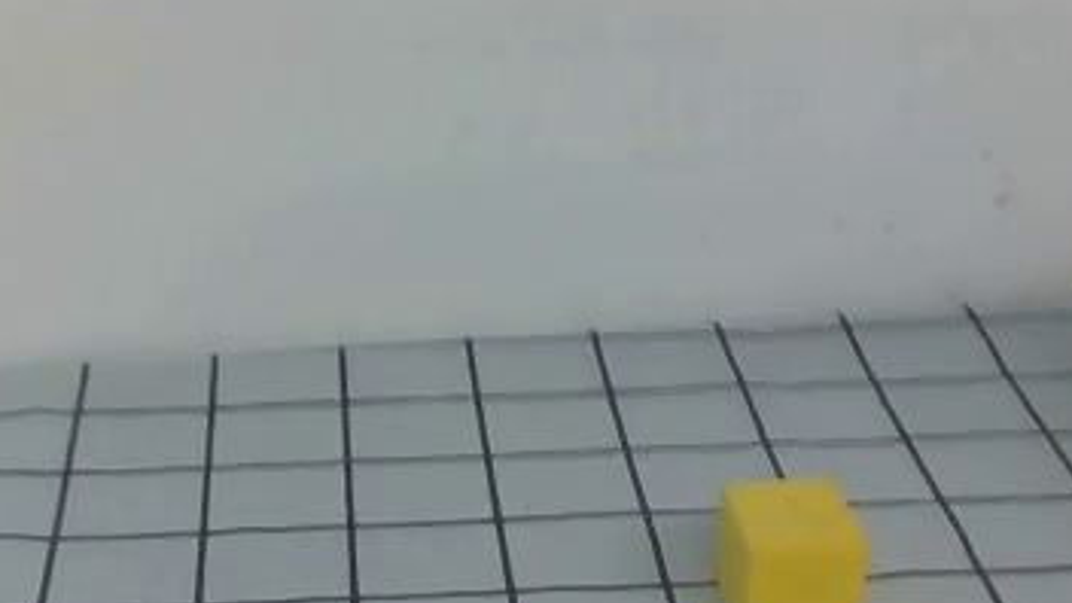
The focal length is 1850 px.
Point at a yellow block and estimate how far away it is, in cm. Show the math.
Location: (796, 558)
Endpoints: (717, 561), (863, 561)
Size in pixels = 863 - 717 = 146 px
Actual size: about 4.2 cm
Depth = focal length * actual size / size in pixels = 1850 * 4.2 / 146 = 53.2 cm
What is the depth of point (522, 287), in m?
0.67
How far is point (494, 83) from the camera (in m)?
0.62
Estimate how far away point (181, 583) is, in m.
0.55
